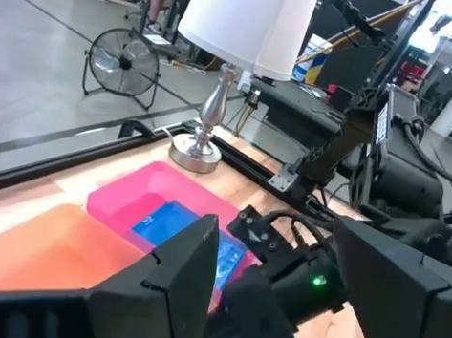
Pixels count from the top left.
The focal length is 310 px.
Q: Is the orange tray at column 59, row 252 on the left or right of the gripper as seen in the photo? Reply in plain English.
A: Confirmed: left.
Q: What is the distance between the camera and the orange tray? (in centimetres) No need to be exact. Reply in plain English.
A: I'd estimate 42 cm.
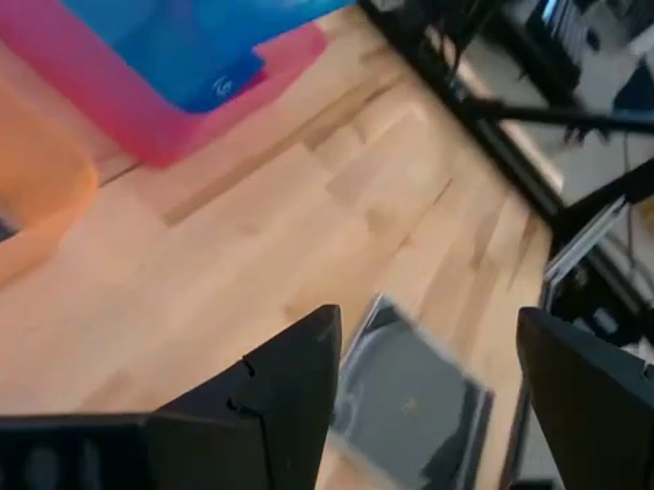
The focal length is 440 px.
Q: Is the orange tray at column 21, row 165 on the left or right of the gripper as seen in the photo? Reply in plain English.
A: Confirmed: left.
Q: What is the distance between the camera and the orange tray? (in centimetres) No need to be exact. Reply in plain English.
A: I'd estimate 25 cm.
